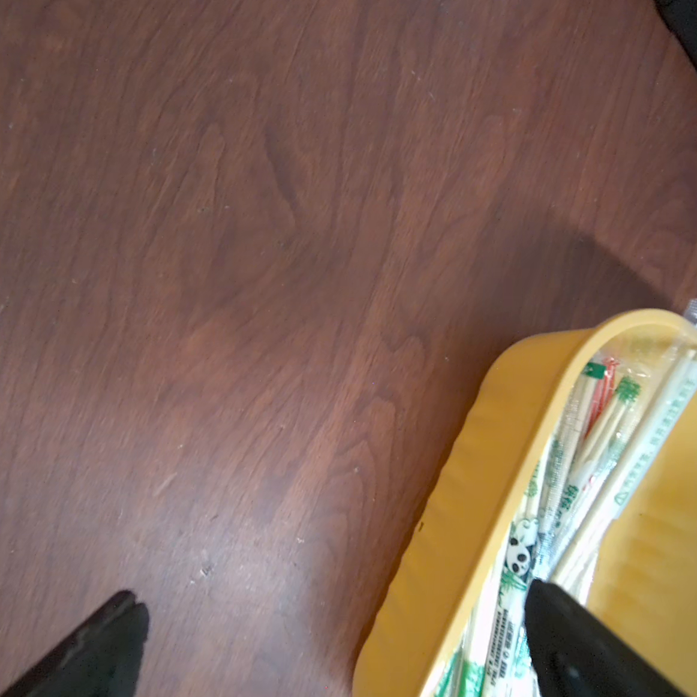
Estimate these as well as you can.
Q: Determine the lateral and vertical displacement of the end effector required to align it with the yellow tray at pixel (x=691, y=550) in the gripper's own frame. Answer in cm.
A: Right 19.0cm; down 9.6cm.
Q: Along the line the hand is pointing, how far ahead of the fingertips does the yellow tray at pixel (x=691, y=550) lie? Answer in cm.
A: 9.0cm.
